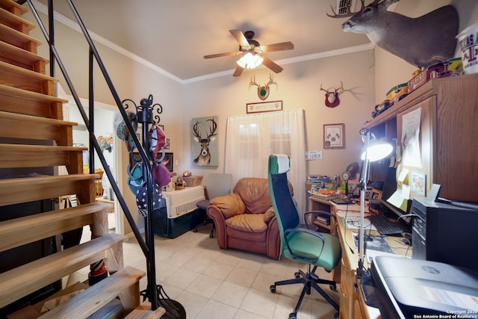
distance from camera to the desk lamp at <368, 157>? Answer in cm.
104 centimeters
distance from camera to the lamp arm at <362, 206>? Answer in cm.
95 centimeters
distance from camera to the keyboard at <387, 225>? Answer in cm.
135 centimeters
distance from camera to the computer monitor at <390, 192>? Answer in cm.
151 centimeters
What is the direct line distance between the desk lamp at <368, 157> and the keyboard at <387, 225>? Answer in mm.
590 millimeters
